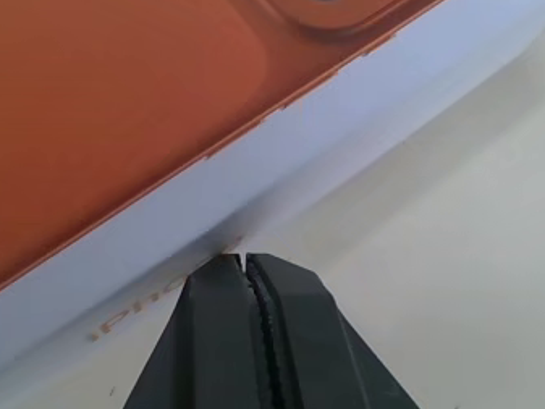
The scene depth at the spot at <131, 34> is 94 mm.
The spot at <73, 13> has a depth from the camera of 93 mm.
Relative to the camera, the spot at <173, 73> sits at a depth of 93 mm.
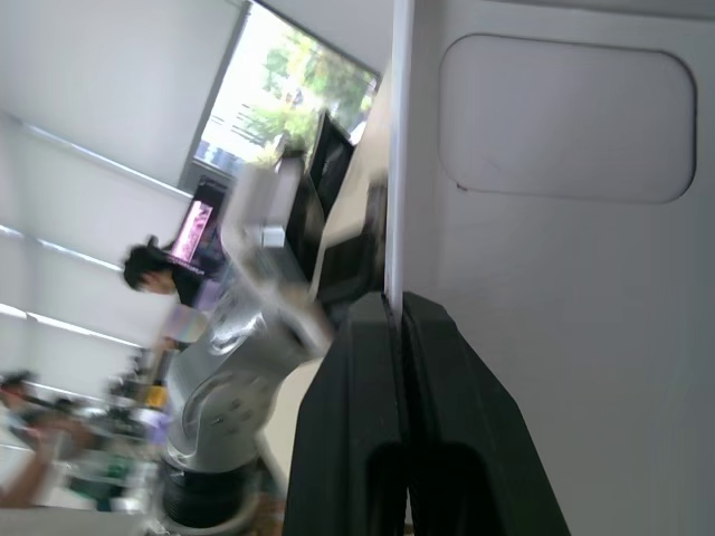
The scene depth at the spot at <186, 400> is 240 mm.
The spot at <553, 66> has a depth from the camera of 125 mm.
Relative to the camera, the spot at <402, 310> sits at a depth of 83 mm.
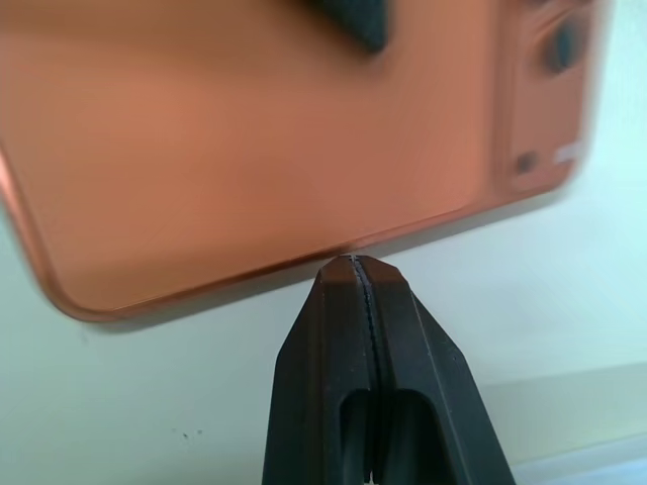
The scene depth at the spot at <358, 257> is 89 mm.
The spot at <360, 287> has a depth from the camera of 76 mm.
Relative to the camera, the spot at <180, 284> sits at a depth of 98 mm.
